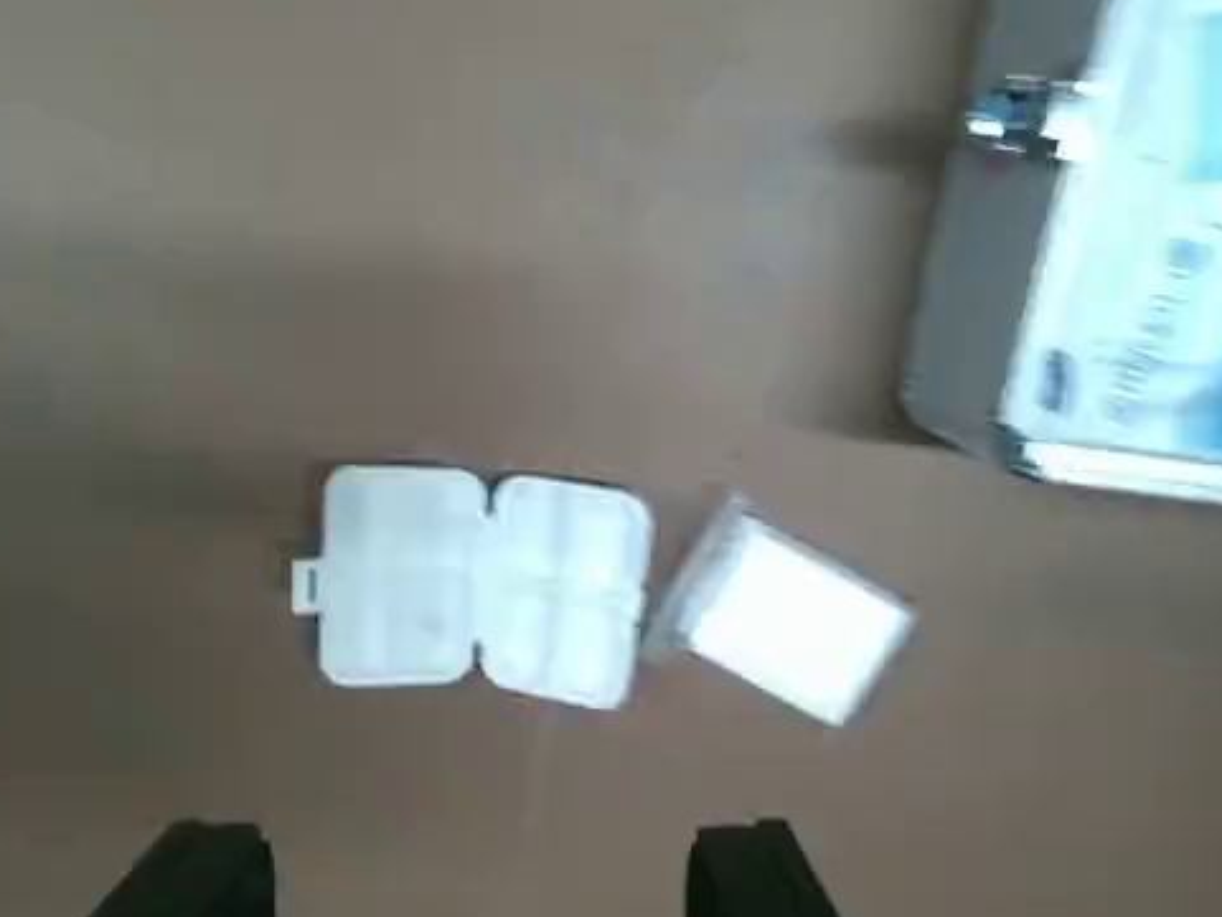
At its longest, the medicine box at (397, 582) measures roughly 0.172 m.
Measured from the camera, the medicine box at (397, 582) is 0.484 m away.
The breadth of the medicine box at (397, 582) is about 0.104 m.
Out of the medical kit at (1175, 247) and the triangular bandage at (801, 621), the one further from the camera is the triangular bandage.
